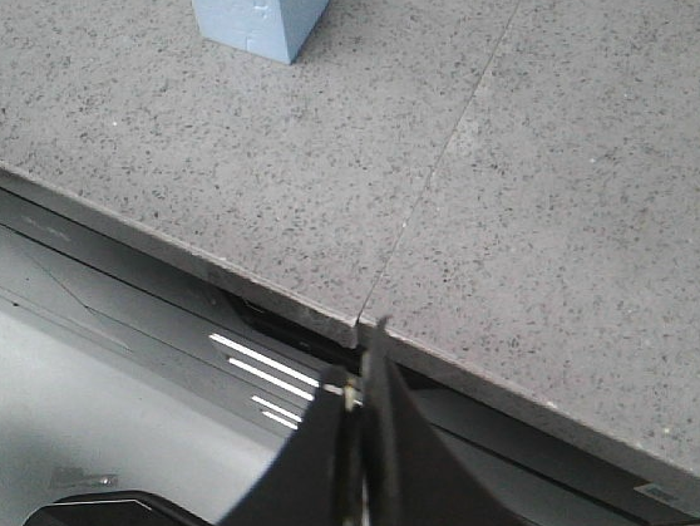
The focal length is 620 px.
Need depth of the surface at x=26, y=171 from the camera. Use a full sentence. Answer: In camera coordinates, the surface at x=26, y=171 has a depth of 340 millimetres.
Need depth of the surface at x=72, y=151 from the camera. Use a full sentence. Answer: In camera coordinates, the surface at x=72, y=151 has a depth of 345 millimetres.
Need depth of the surface at x=294, y=24 from the camera. Use a full sentence. Answer: In camera coordinates, the surface at x=294, y=24 has a depth of 355 millimetres.
Need depth of the surface at x=307, y=473 from the camera. Use a full sentence. Answer: In camera coordinates, the surface at x=307, y=473 has a depth of 79 millimetres.
